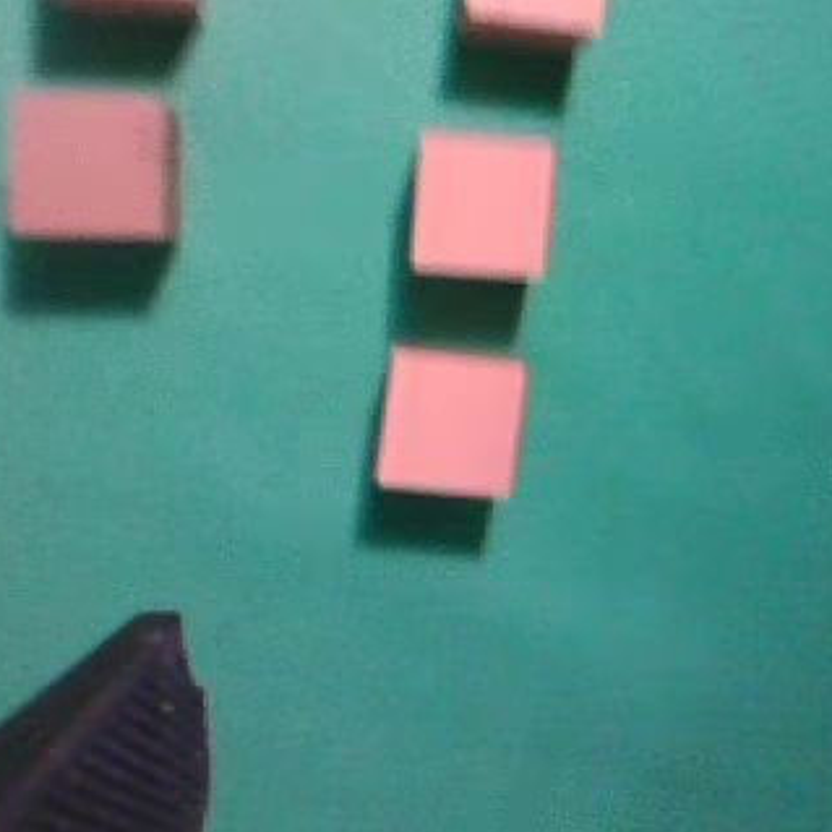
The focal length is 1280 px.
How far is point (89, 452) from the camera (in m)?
0.297
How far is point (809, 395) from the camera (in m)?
0.324
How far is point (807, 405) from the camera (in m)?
0.324
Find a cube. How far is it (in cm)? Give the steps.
Pixel: (455, 410)
Edges: (444, 493), (460, 353)
Span in pixels = sqrt((460 - 444)^2 + (493 - 353)^2) = 141 px
Physical span ≈ 3.1 cm
Distance = focal length * physical span / span in pixels = 1280 * 3.1 / 141 = 28.1 cm
